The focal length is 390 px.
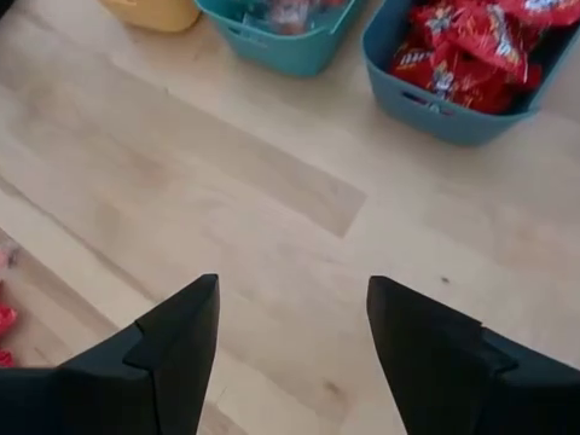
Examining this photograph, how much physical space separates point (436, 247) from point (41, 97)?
0.485m

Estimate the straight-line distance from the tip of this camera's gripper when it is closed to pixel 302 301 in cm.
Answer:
24.9

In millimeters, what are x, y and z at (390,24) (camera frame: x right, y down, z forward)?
(89, -171, 356)

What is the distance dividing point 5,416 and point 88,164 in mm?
450

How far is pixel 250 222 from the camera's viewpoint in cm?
37.9

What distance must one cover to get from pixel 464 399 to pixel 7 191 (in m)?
0.521

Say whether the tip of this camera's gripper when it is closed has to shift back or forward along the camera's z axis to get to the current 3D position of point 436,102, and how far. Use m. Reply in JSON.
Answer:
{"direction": "forward", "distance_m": 0.197}

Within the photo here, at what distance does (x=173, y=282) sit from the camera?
375 millimetres

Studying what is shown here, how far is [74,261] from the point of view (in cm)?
39.8

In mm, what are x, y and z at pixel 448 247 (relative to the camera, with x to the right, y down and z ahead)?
(135, 25, 346)

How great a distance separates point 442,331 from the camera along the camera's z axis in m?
0.074

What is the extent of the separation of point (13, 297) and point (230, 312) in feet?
0.809

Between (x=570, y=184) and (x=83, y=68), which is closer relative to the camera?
(x=570, y=184)

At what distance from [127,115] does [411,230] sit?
331 millimetres

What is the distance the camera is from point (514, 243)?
33.8 centimetres

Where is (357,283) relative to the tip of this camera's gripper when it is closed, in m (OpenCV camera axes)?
(0.057, 0.038, 0.240)

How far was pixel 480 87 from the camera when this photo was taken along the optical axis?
34.3 centimetres

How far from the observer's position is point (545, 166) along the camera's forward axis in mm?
351

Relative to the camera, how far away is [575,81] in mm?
367

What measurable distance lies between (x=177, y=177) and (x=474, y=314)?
0.999ft

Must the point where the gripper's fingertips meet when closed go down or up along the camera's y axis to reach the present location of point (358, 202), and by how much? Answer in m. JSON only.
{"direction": "up", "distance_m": 0.033}

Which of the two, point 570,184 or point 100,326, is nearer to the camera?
point 570,184

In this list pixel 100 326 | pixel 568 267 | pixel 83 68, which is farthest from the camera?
pixel 83 68

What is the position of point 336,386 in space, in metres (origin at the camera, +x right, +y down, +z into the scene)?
(0.038, 0.141, 0.329)

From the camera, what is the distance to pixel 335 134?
39.0 cm

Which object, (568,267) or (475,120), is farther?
(568,267)

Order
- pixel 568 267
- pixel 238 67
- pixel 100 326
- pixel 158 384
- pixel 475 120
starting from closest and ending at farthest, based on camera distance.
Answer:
pixel 158 384, pixel 475 120, pixel 568 267, pixel 100 326, pixel 238 67
